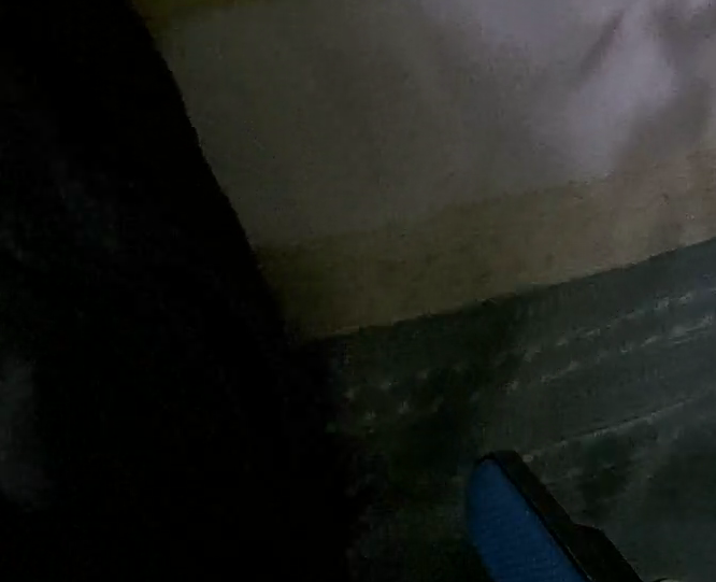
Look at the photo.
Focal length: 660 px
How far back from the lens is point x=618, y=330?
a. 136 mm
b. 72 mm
a.

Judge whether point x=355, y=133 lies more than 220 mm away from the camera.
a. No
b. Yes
a.

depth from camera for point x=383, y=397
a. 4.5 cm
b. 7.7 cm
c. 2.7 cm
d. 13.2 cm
d.

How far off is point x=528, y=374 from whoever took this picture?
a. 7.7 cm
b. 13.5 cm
b.

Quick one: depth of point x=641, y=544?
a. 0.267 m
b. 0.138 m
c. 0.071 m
b.

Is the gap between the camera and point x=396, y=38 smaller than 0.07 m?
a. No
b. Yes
a.

